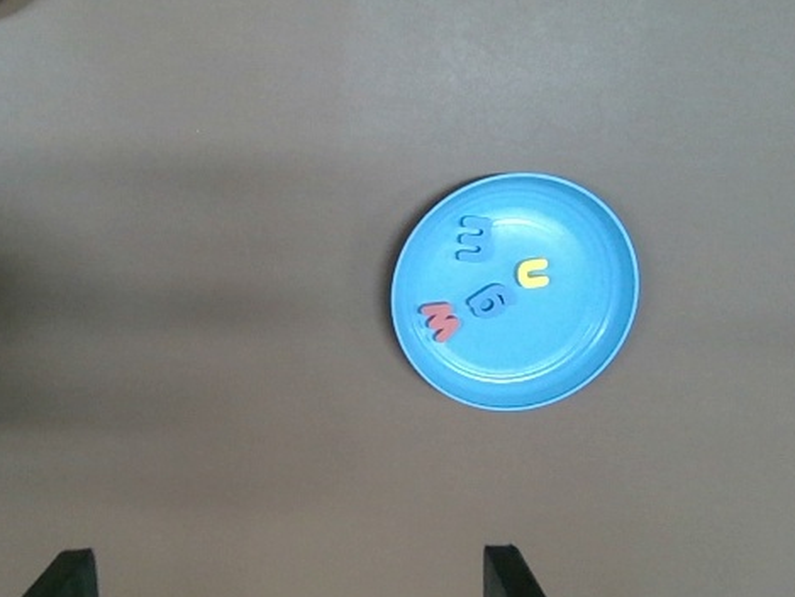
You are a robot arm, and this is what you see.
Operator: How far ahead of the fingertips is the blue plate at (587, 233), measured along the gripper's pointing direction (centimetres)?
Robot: 37.4 cm
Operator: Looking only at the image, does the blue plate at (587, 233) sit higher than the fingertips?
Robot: yes
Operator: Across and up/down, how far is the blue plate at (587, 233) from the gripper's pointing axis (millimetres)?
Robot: right 217 mm; up 85 mm
